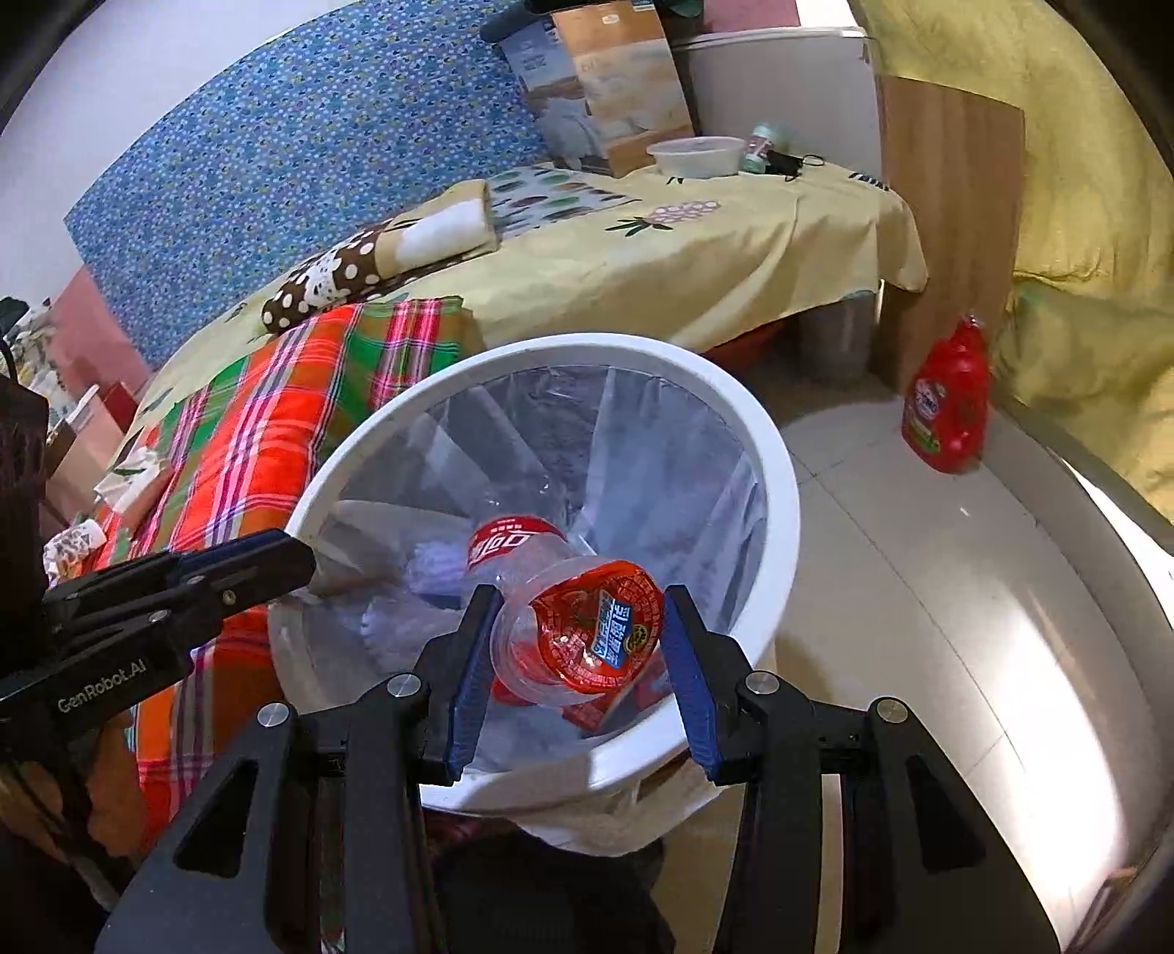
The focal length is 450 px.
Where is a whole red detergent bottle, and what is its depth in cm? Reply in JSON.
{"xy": [943, 425], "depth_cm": 60.9}
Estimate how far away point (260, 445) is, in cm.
26.4
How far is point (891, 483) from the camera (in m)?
0.687
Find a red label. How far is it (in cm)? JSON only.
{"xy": [503, 534], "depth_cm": 22.9}
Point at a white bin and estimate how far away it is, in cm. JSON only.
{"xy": [633, 753], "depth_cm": 10.6}
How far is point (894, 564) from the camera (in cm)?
59.5
